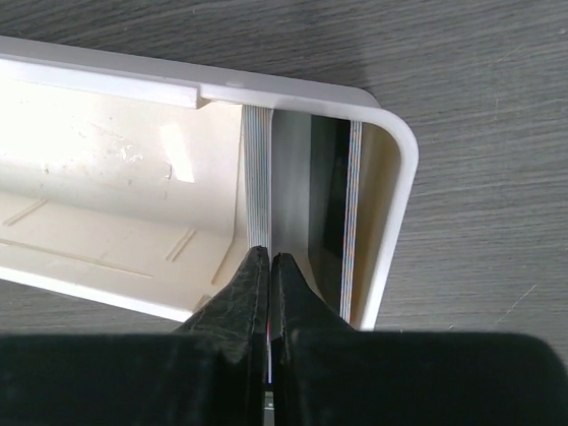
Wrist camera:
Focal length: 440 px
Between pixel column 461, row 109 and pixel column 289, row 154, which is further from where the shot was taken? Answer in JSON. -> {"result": "pixel column 461, row 109"}
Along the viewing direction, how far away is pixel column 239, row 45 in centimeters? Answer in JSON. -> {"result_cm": 18.8}
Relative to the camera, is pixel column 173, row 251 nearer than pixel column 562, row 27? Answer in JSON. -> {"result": false}
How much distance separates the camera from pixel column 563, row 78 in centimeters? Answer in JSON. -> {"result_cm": 17.0}
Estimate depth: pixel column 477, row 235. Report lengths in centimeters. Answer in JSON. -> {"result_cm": 20.5}
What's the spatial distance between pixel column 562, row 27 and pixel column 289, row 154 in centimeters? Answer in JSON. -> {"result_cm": 11.3}
